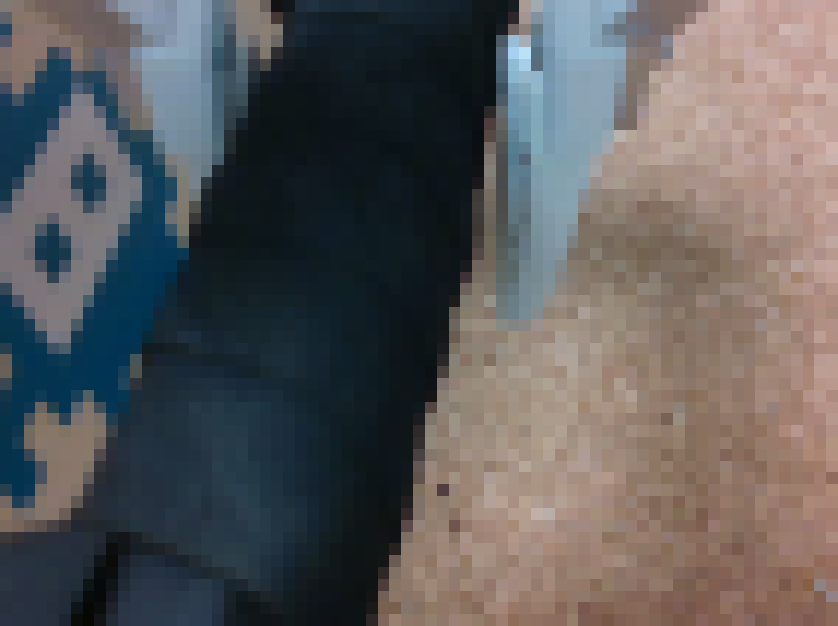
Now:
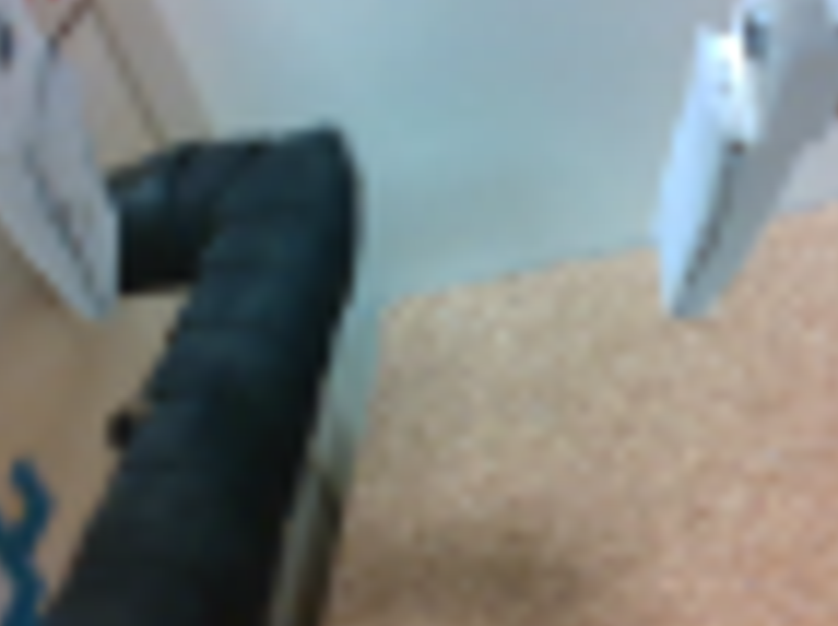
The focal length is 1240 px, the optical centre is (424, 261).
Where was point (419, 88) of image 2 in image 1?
out of view
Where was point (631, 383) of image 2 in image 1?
[796, 47]
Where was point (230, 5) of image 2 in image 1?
out of view
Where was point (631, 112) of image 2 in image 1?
out of view
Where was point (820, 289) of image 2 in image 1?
out of view
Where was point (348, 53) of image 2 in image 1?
out of view
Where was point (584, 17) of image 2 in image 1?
out of view
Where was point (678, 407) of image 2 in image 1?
out of view
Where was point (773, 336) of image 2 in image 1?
out of view
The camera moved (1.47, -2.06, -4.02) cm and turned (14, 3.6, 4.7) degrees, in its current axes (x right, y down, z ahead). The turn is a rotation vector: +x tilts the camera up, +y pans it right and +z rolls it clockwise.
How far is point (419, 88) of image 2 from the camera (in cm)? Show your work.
Same point in image 1: out of view, so can't triangulate
Depth ≈ 46.6 cm
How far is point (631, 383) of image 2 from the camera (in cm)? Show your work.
Same point in image 1: (796, 47)
Lens distortion: small
Without the rotation = (796, 47) rotated by (-14, -3.6, -4.7) degrees = (702, 327)
Shift in x = 702 − 631 = 71 px
Pixels from centre = 702 − 424 = 278 px
Depth = (focal length × move right − pixels from centre × move ahead) ÷ shift = (1240 × 1.47 − 278 × (-4.02)) ÷ 71 = (1822.8 − (-1117.56)) ÷ 71 = 2940.36 ÷ 71 = 41.4 cm
